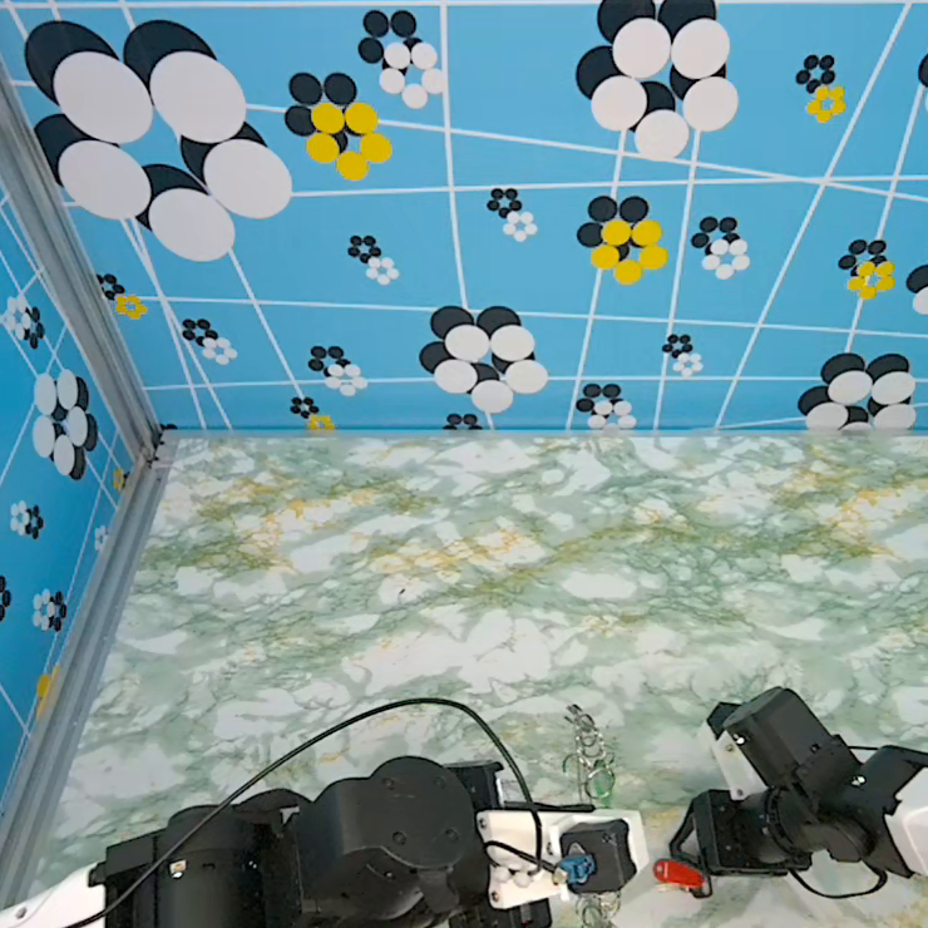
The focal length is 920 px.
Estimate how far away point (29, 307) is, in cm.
99.8
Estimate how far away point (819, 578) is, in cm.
108.1
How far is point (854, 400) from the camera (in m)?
1.224
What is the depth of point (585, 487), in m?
1.168
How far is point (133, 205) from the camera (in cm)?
100.3
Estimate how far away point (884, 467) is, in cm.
119.0
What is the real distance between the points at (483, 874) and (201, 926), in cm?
16.0
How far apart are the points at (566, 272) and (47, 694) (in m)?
0.765
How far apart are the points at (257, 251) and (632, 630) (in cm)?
60.8
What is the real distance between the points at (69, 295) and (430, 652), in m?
0.580
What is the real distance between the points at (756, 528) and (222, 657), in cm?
64.1
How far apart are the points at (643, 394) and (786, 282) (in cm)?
23.2
